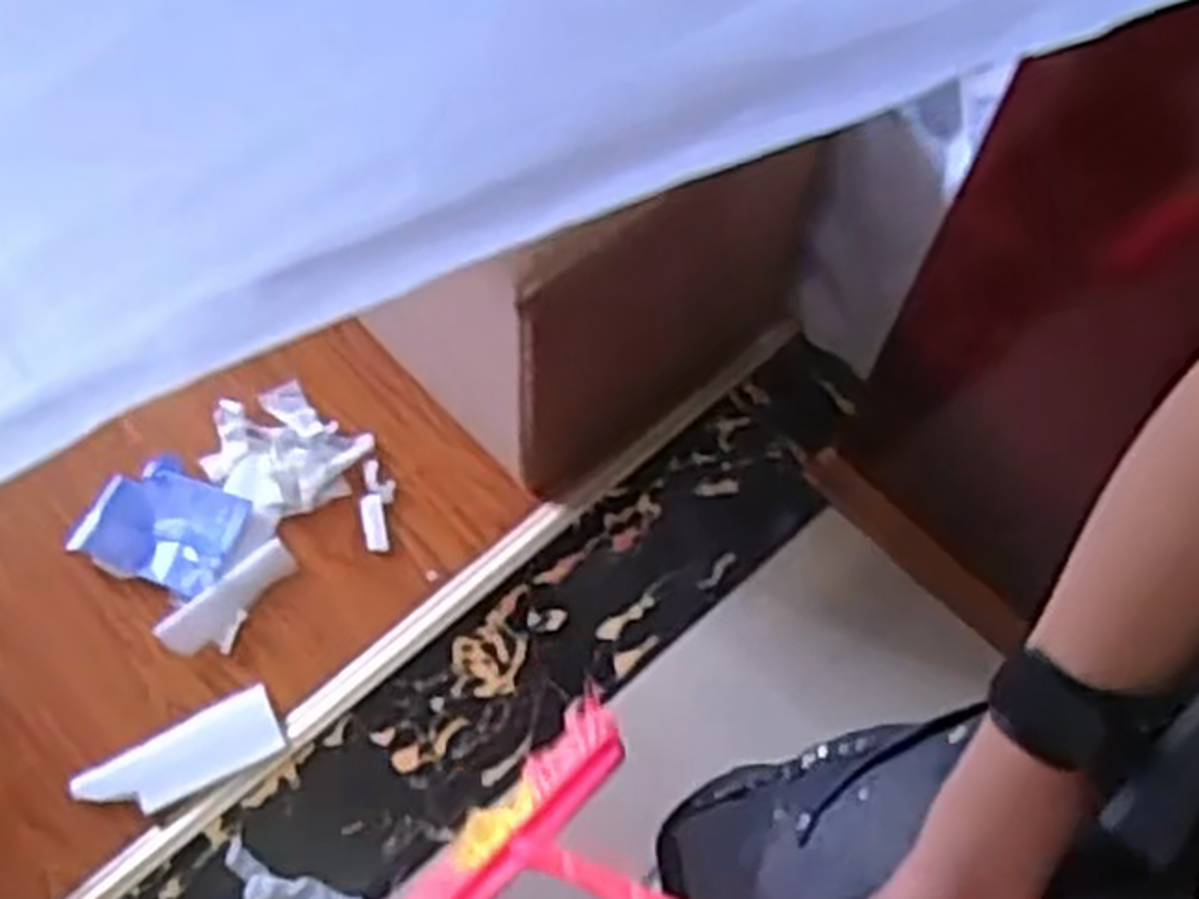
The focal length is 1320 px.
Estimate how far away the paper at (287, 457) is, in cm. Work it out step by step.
Endpoints: (215, 407), (349, 490)
Actual size ≈ 19.8 cm
Size in pixels = sqrt((349 - 215)^2 + (490 - 407)^2) = 158 px
Depth = focal length * actual size / size in pixels = 1320 * 19.8 / 158 = 165.4 cm
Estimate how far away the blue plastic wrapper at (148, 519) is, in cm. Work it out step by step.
Endpoints: (101, 493), (228, 567)
Actual size ≈ 18.1 cm
Size in pixels = sqrt((228 - 101)^2 + (567 - 493)^2) = 147 px
Depth = focal length * actual size / size in pixels = 1320 * 18.1 / 147 = 162.5 cm
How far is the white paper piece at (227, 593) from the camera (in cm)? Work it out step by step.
Endpoints: (168, 651), (294, 557)
Actual size ≈ 18.8 cm
Size in pixels = sqrt((294 - 168)^2 + (651 - 557)^2) = 157 px
Depth = focal length * actual size / size in pixels = 1320 * 18.8 / 157 = 158.1 cm
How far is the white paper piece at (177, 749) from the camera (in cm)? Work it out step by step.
Endpoints: (70, 797), (269, 698)
Actual size ≈ 25.2 cm
Size in pixels = sqrt((269 - 70)^2 + (797 - 698)^2) = 222 px
Depth = focal length * actual size / size in pixels = 1320 * 25.2 / 222 = 149.8 cm
